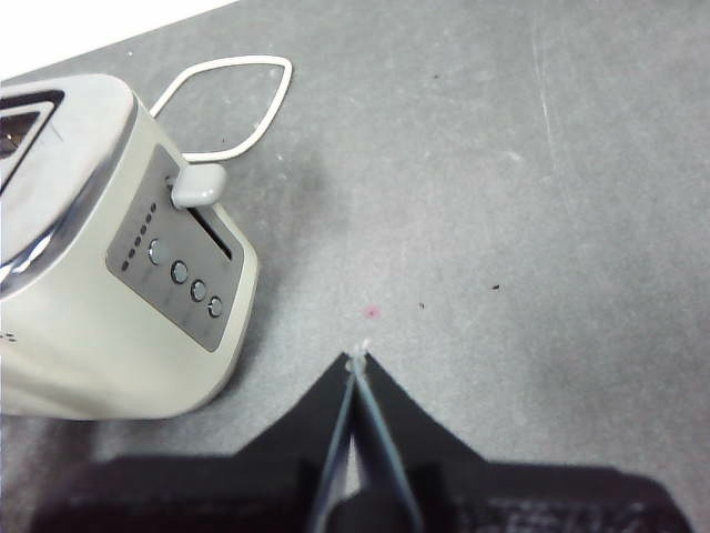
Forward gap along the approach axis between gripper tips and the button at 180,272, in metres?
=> approx. 0.151 m
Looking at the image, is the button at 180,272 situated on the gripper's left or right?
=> left
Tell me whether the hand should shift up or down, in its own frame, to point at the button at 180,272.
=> down
